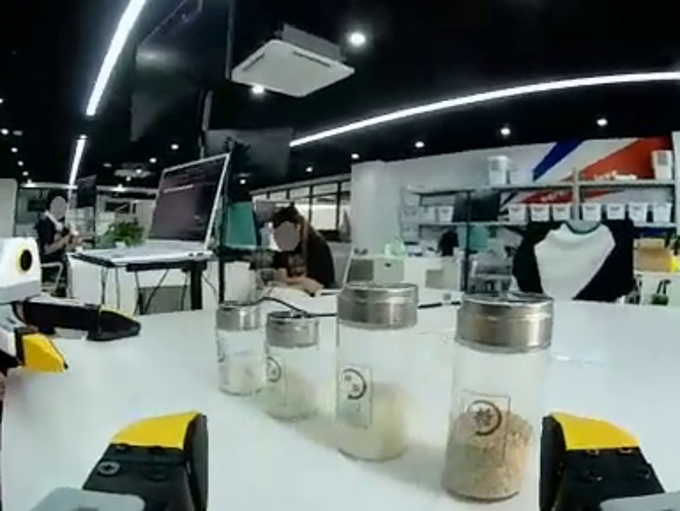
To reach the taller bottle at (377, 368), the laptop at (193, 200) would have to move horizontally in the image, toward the right.
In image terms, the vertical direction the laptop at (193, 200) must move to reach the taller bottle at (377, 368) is down.
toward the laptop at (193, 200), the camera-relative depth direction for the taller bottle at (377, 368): farther
